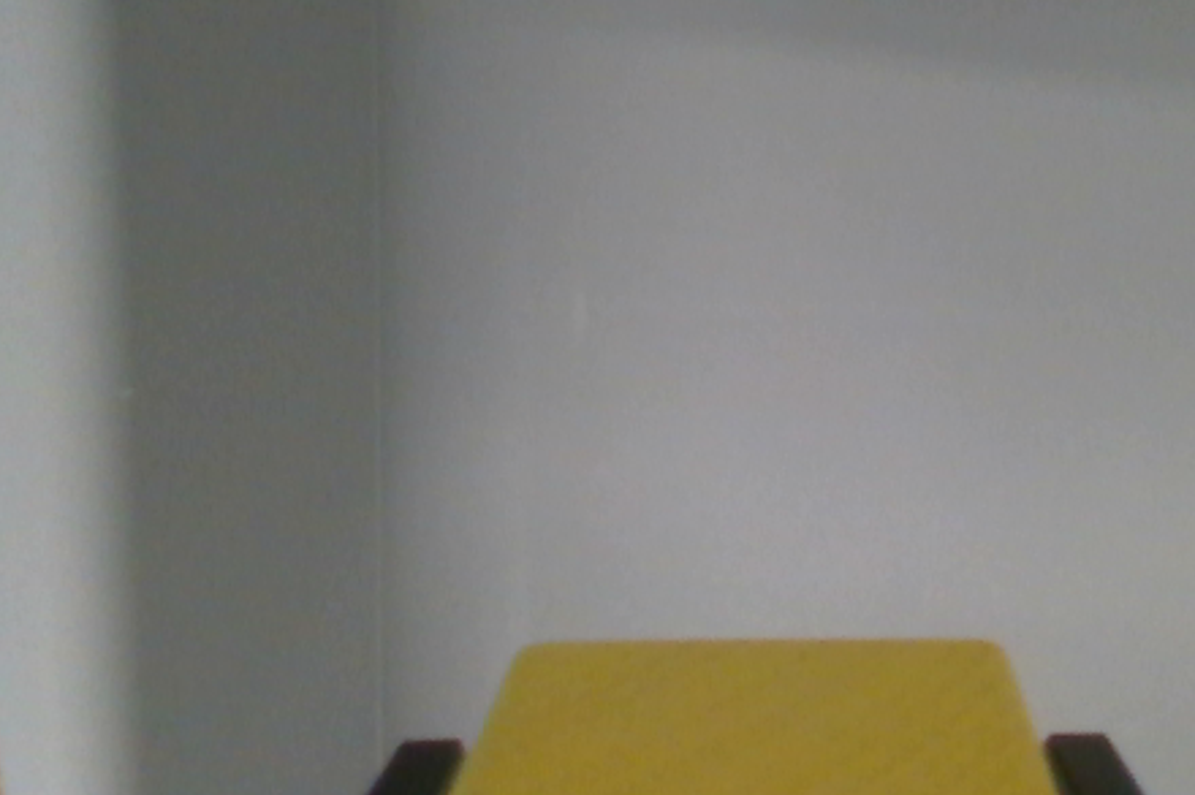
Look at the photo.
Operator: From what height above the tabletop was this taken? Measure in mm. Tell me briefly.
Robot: It's 329 millimetres up.
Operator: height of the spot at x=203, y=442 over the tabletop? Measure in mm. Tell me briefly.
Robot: It's 90 millimetres up.
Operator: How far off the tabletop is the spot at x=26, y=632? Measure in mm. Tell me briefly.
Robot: Its height is 121 millimetres.
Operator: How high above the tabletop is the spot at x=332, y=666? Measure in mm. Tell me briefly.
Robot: It's 37 millimetres up.
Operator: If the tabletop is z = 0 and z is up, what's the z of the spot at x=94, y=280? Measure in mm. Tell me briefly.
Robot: It's 119 millimetres up.
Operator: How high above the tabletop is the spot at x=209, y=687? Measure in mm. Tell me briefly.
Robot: It's 88 millimetres up.
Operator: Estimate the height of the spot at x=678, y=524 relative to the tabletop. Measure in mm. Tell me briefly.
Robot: It's 0 millimetres up.
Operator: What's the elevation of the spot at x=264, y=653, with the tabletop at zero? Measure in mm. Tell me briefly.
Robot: Its height is 67 millimetres.
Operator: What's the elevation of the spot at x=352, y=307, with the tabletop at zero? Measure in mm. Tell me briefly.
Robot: It's 26 millimetres up.
